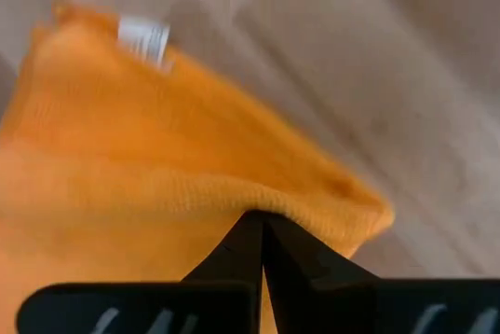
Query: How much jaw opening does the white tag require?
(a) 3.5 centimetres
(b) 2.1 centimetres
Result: (b)
